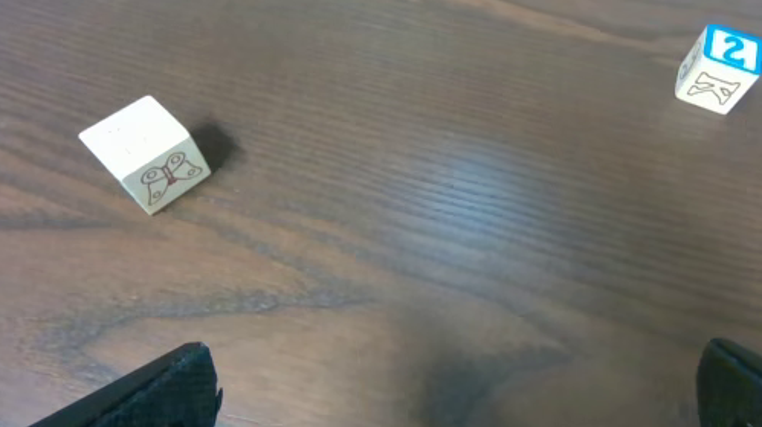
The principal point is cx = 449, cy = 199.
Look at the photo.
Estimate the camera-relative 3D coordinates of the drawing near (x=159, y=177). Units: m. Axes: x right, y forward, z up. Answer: (-0.116, 0.197, 0.008)
